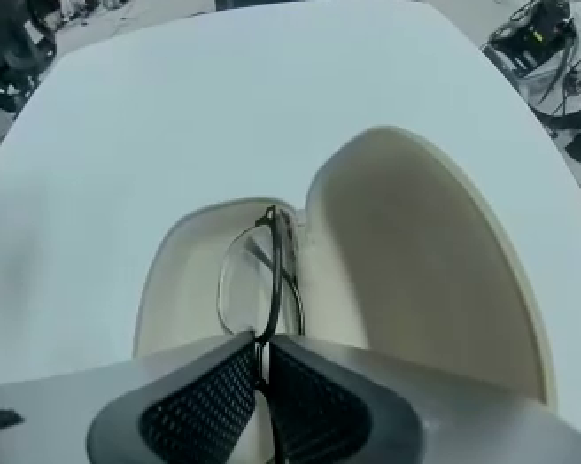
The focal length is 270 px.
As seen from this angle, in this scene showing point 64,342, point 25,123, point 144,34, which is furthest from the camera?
point 144,34

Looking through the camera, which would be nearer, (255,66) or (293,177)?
(293,177)

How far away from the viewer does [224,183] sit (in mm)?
185

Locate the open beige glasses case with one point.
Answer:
(441, 257)

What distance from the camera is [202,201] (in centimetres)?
18.0

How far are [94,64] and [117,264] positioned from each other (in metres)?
0.316

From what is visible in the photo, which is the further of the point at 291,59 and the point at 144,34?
the point at 144,34

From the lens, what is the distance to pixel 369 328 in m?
0.150

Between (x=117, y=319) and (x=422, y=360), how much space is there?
0.603ft

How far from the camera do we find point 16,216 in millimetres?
178

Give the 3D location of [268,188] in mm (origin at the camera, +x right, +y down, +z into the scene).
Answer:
(-15, -30, 183)

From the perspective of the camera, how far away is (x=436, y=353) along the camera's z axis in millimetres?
141

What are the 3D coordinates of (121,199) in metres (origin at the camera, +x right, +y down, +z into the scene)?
(-0.130, -0.024, 0.182)

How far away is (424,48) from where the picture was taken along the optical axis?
0.841 ft

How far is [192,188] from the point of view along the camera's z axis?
18.4 centimetres

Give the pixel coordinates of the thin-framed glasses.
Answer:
(263, 268)

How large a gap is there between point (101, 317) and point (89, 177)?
0.407 ft

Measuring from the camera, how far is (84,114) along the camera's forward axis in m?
0.228

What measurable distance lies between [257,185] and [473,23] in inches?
117.50
